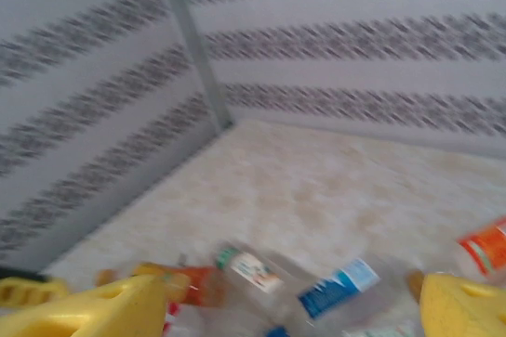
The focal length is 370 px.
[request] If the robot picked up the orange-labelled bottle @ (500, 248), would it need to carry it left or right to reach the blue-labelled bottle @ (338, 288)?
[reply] left
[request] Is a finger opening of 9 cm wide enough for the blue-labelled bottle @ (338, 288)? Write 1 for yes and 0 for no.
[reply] 1
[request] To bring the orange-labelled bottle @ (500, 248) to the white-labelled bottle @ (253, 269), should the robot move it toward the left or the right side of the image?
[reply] left
